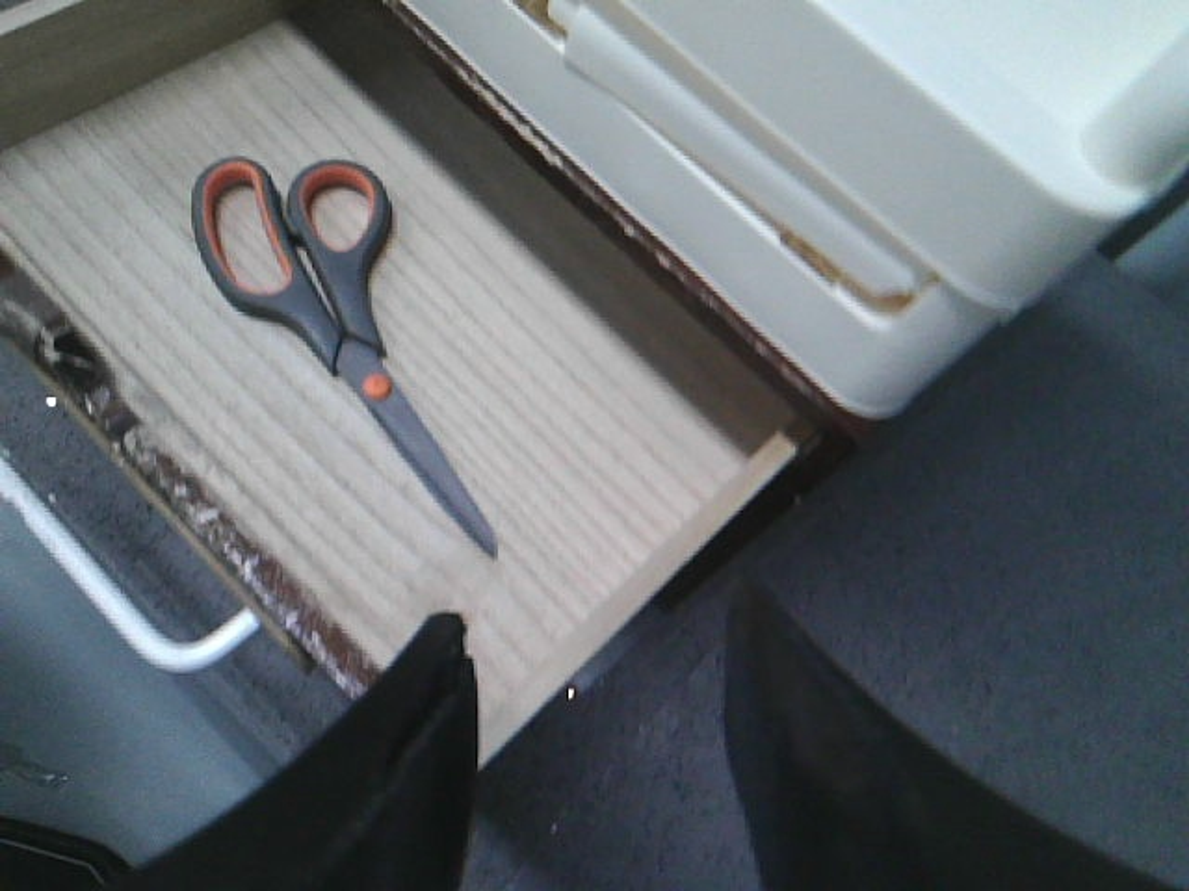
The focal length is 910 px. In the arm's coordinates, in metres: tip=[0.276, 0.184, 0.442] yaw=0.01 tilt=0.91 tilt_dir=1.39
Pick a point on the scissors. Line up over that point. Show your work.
Scissors: pixel (331, 316)
Where the gripper would land: (460, 848)
Offset right in the image ≈ -0.062 m
Offset up in the image ≈ 0.186 m
Image right, in the arm's axes = (cos(yaw), sin(yaw)) = (cos(0.01), sin(0.01)) = (1.000, 0.010)
Image up, in the arm's axes = (-sin(yaw), cos(yaw)) = (-0.010, 1.000)
Move = offset right · image right + offset up · image up = -0.062 · (1.000, 0.010) + 0.186 · (-0.010, 1.000) = (-0.064, 0.185) m
Target = tip + move = (0.276, 0.184) + (-0.064, 0.185) = (0.212, 0.369) m
Length of the move = √((-0.064)² + 0.185²) = 0.196 m
Lined up before the move (within 0.02 m)? 0.196 ≥ 0.02, so no
